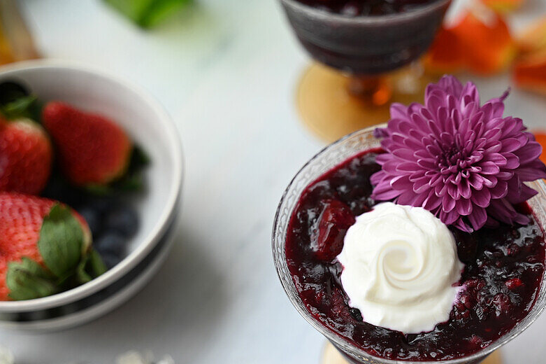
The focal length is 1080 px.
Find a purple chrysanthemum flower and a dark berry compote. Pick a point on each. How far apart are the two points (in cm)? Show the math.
Purple chrysanthemum flower: pixel (458, 157), depth ≈ 33.7 cm
Dark berry compote: pixel (481, 276), depth ≈ 33.9 cm
Offset in the image plane ≈ 3.8 cm
Depth offset = 33.9 − 33.7 = 0.2 cm
Straight-line distance = √(offset in the image plane² + depth offset²) = √(3.8² + 0.2²) = 3.8 cm
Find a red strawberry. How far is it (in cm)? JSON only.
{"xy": [87, 145], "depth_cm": 42.1}
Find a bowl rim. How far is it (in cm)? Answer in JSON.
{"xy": [407, 363], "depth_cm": 32.2}
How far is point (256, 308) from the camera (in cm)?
42.0
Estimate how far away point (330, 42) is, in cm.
42.2
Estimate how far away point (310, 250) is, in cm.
34.6
